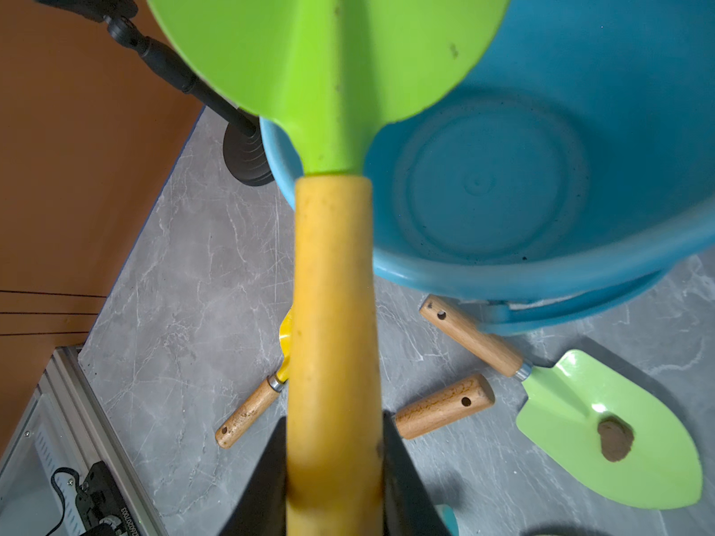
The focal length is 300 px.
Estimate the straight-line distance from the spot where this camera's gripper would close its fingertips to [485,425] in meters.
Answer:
0.202

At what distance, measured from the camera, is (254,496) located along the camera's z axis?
64 millimetres

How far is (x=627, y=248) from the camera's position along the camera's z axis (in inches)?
3.49

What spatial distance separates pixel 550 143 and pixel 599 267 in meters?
0.207

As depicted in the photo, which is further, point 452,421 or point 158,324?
point 158,324

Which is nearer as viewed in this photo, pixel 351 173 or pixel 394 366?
pixel 351 173

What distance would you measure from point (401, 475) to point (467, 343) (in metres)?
0.184

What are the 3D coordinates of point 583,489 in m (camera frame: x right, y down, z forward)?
(0.158, 0.146, 0.227)

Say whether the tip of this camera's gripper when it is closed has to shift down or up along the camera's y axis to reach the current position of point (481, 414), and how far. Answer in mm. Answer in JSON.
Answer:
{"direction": "down", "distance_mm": 62}

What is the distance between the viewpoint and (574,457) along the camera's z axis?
0.747ft

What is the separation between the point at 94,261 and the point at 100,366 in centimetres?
16.0

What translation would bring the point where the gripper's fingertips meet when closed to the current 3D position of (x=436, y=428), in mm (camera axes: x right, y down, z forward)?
(67, 69, 149)

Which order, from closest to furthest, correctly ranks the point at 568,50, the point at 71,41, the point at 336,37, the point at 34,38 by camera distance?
the point at 336,37, the point at 568,50, the point at 34,38, the point at 71,41

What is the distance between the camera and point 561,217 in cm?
23.8

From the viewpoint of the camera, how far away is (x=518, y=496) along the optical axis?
23.9 centimetres

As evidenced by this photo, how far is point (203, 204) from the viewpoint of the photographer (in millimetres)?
402

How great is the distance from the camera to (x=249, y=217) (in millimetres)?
370

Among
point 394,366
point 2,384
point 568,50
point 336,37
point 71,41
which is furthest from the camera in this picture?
point 2,384

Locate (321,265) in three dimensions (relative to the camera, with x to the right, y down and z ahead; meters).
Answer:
(-0.009, -0.001, 0.069)

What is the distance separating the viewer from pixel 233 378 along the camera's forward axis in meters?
0.347

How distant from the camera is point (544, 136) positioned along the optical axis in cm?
25.5

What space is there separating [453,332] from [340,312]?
7.63 inches

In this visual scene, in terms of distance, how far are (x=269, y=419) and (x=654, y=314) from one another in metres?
0.341

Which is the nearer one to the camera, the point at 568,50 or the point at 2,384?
the point at 568,50

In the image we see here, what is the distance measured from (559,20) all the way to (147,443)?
577 mm

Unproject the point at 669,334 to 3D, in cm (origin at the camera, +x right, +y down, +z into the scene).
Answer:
(21.2, 4.2, 22.2)

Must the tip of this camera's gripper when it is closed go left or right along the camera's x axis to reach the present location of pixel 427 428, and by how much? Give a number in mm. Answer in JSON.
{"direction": "right", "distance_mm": 61}
